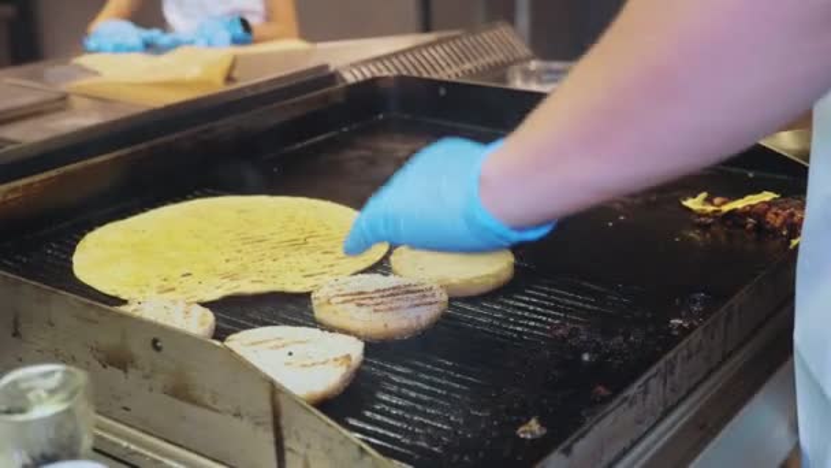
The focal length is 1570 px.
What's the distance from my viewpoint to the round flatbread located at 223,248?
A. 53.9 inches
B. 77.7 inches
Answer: A
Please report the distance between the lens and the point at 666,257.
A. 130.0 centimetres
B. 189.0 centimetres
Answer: A
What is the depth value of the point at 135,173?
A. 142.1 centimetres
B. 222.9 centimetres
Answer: A
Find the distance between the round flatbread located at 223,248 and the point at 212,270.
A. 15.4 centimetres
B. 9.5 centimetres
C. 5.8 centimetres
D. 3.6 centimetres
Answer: C
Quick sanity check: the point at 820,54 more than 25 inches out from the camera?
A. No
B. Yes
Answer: B
